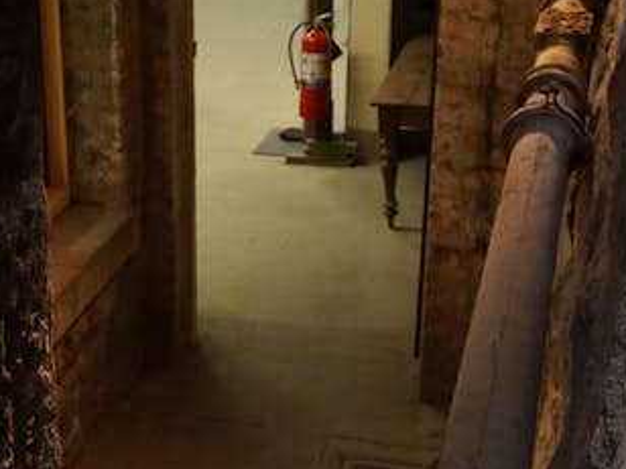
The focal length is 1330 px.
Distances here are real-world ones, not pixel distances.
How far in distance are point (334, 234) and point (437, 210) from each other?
2.61 m

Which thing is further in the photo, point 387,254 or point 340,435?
point 387,254

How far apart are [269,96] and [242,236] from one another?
3303 mm

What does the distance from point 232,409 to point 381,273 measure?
2.03 meters

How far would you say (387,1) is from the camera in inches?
395

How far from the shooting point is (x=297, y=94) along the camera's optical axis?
39.4 feet

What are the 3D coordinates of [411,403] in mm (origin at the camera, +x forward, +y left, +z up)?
(6931, -493, -869)

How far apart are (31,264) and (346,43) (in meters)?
8.16

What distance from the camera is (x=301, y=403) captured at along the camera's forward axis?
6.90 metres

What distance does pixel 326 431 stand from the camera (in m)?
6.65

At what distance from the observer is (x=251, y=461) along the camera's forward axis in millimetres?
6343

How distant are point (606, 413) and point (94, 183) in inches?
205

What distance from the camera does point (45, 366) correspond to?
8.38 feet

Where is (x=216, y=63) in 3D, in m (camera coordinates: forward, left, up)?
(13.02, 0.95, 1.66)

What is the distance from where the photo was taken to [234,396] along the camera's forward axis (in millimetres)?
6928

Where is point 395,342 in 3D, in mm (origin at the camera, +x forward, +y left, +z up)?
(7575, -447, -608)

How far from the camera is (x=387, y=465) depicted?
635 cm

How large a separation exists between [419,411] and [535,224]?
13.2 feet

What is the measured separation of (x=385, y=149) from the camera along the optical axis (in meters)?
9.08
